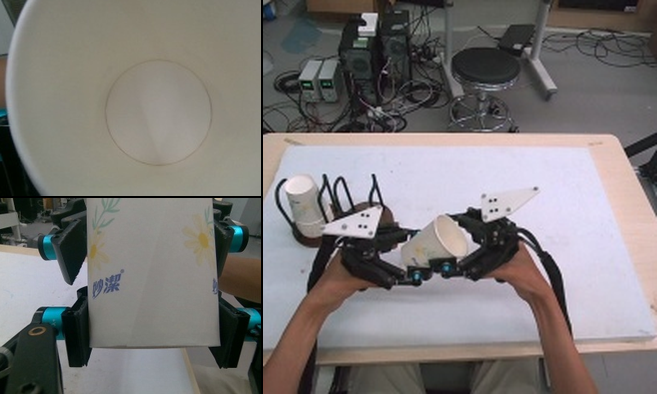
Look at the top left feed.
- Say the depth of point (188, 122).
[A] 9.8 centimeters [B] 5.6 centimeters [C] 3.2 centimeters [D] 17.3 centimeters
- [A]
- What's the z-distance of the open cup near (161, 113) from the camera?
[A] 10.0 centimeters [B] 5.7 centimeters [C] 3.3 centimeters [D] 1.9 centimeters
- [A]
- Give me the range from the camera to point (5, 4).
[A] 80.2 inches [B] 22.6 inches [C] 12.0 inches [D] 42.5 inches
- [A]
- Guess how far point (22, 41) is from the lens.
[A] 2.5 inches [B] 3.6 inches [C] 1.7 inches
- [A]
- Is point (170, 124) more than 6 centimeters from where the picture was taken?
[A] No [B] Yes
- [B]
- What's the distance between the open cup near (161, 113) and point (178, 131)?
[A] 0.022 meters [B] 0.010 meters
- [B]
